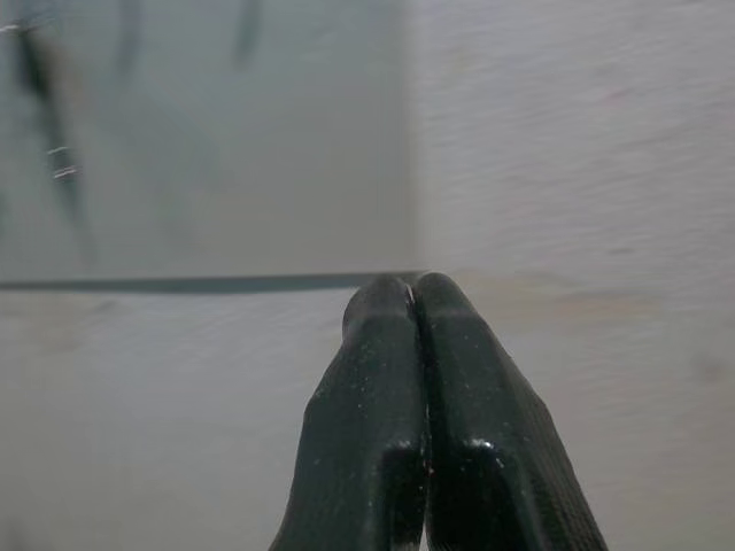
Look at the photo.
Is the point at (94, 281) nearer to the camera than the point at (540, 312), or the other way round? Between the point at (94, 281) and the point at (540, 312), the nearer to the camera turns out to be the point at (540, 312).
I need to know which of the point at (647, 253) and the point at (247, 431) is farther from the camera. Between the point at (647, 253) and the point at (247, 431), the greater distance from the camera belongs to the point at (247, 431).
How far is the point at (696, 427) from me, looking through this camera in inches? Looking through the camera, the point at (696, 427) is about 10.3 in away.
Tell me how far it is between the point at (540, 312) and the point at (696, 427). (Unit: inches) Going straight from the point at (540, 312) to the point at (696, 427) covers 4.5 in.
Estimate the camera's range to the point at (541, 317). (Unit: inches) The point at (541, 317) is at a depth of 10.0 in.
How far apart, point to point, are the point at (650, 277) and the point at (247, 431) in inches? Taking depth into account, the point at (650, 277) and the point at (247, 431) are 10.8 in apart.
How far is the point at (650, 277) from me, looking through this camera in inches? The point at (650, 277) has a depth from the camera of 9.2 in.
